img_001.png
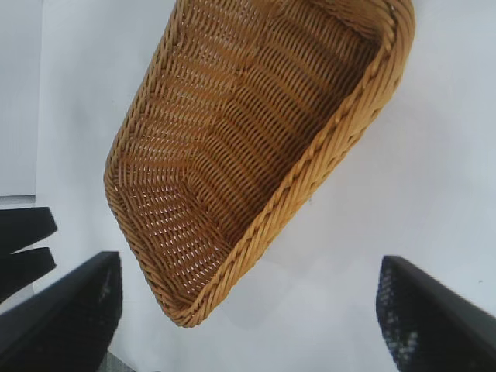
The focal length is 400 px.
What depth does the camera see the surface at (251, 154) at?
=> 362 mm
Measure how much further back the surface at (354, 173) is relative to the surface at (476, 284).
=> 52 mm
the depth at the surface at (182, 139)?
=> 386 mm
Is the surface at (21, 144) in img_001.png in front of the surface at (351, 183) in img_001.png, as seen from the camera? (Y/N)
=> N
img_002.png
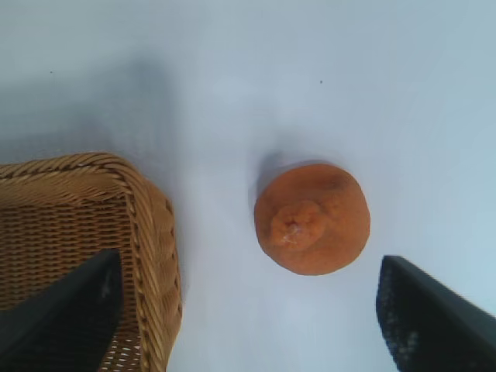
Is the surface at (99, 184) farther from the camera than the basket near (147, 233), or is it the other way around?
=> the surface at (99, 184)
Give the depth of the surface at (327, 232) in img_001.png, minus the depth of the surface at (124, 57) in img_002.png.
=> -48 mm
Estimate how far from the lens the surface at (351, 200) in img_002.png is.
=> 284 mm
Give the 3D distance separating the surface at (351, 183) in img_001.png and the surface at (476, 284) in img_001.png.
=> 103 mm
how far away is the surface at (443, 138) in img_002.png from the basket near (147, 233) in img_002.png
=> 222 mm
